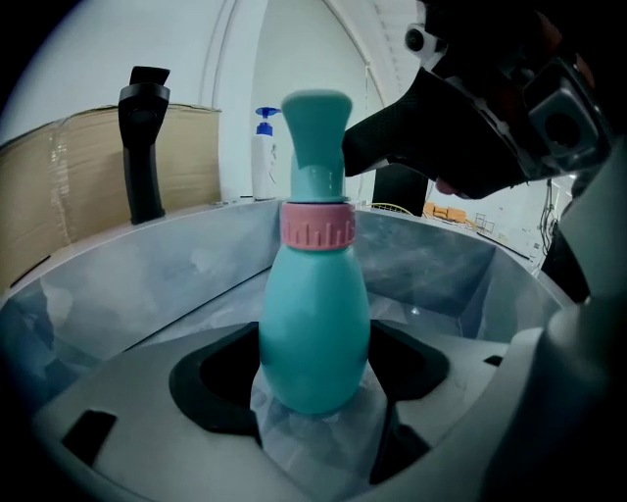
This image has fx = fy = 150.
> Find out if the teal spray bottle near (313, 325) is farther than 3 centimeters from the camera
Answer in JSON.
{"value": true}
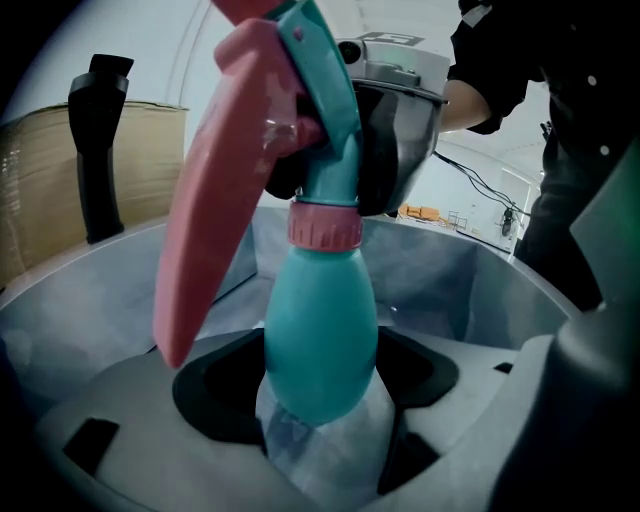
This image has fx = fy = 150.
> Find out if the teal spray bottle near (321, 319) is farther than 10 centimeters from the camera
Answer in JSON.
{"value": false}
